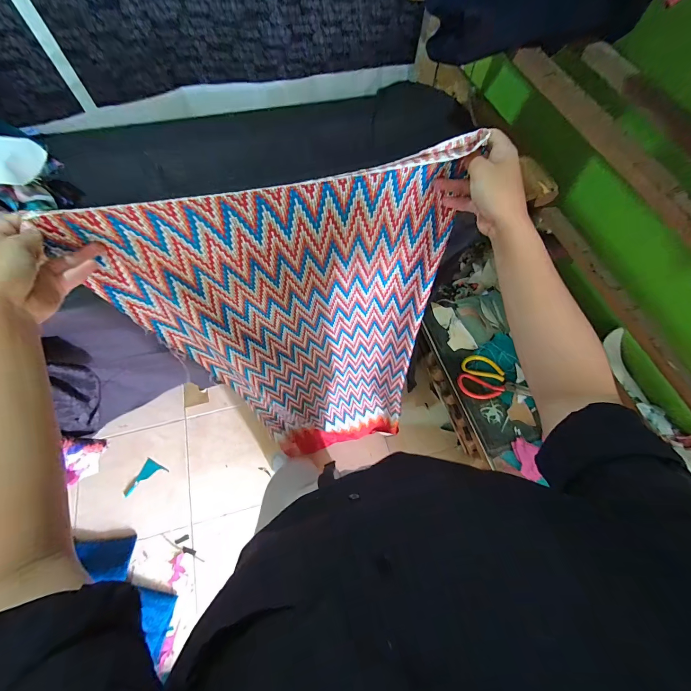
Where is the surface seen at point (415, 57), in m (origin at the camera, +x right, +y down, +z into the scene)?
(0.208, -0.859, 0.910)

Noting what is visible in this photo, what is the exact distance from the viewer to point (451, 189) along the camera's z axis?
0.40m

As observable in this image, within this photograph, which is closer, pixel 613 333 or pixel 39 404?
pixel 39 404

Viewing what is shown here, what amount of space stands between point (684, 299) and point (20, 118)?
1.60 metres

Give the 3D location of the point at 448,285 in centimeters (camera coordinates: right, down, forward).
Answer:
(29.9, -17.3, 88.4)

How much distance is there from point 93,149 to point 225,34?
0.47m

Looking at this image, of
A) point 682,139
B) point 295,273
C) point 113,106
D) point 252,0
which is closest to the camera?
point 295,273

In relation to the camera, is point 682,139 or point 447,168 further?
point 682,139

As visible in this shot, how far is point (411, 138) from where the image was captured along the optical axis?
0.76 meters

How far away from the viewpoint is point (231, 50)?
802 mm

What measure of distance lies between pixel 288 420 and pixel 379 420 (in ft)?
1.15

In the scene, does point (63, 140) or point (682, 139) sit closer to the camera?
point (682, 139)

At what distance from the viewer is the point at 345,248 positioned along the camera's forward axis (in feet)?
1.48

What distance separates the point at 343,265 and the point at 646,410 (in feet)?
2.53

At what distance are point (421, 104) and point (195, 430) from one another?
1.38 m

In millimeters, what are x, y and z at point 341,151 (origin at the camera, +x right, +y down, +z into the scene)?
(-9, -474, 746)

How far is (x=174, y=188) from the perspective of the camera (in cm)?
66.8

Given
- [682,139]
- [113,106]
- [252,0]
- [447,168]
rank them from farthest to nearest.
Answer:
[113,106], [252,0], [682,139], [447,168]

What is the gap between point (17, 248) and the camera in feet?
0.88

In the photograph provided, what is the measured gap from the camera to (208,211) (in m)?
0.34

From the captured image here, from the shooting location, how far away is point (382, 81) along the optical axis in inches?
37.70

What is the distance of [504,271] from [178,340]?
1.715 ft

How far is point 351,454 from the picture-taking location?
1.29 m
